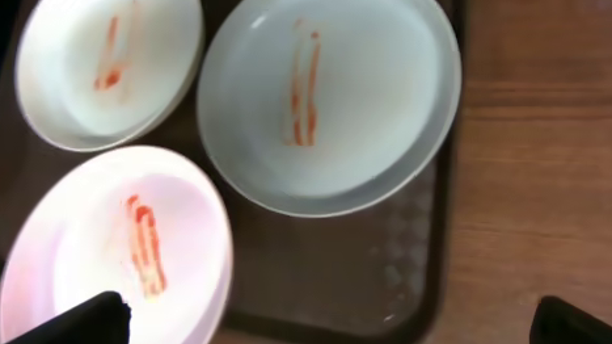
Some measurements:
For the fingers to line up with the brown tray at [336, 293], the hand should shift 0.5 cm to the right.
Moving straight along its axis, the tool tip reaches the level of the brown tray after 14.7 cm.
